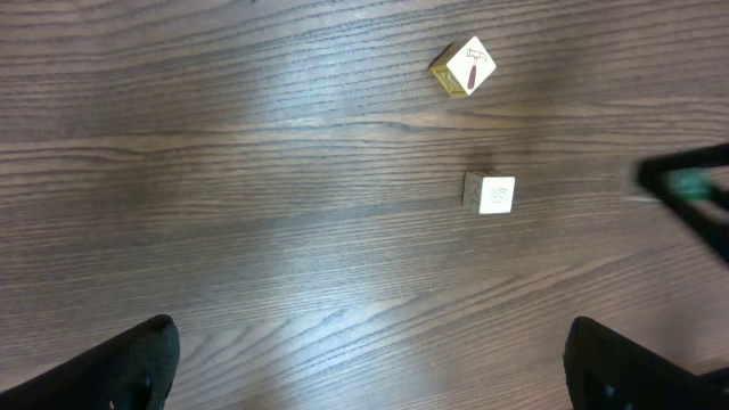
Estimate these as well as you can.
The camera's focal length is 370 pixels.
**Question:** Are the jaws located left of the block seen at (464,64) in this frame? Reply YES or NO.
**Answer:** YES

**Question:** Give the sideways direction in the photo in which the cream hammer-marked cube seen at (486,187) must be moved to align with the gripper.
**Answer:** left

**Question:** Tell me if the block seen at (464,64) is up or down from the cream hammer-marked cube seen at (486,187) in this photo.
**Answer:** up

